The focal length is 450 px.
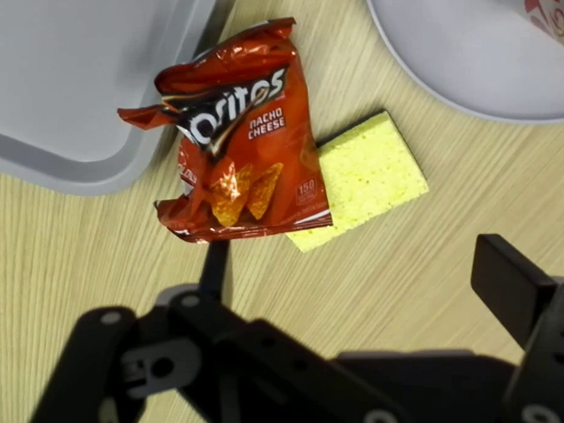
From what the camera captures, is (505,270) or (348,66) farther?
(348,66)

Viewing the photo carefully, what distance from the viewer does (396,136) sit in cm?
29.9

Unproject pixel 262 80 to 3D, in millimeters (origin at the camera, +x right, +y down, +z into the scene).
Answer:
(-11, -71, 239)

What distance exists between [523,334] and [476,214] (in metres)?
0.254

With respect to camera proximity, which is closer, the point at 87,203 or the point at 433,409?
the point at 433,409

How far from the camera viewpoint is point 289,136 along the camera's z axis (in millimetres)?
275

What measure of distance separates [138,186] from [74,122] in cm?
6.4

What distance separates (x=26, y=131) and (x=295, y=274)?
24.0 cm

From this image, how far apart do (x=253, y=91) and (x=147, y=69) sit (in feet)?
0.282

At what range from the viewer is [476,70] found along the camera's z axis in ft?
0.939

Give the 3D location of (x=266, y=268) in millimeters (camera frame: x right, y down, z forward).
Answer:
(-14, 51, 397)

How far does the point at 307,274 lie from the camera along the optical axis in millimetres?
403

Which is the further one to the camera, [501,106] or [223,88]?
[501,106]

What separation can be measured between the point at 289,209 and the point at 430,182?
0.390 feet

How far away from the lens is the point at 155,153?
30.7 centimetres

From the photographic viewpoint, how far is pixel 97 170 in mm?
318

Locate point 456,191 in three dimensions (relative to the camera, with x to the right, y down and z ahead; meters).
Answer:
(0.135, -0.016, 0.352)

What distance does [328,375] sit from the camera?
8.0 cm

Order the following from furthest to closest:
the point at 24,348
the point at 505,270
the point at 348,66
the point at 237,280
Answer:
the point at 24,348, the point at 237,280, the point at 348,66, the point at 505,270

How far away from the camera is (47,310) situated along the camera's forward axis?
0.421 m

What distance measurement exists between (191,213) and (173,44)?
0.332 ft

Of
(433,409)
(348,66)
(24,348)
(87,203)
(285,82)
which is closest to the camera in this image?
(433,409)

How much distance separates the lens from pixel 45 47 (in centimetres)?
27.0
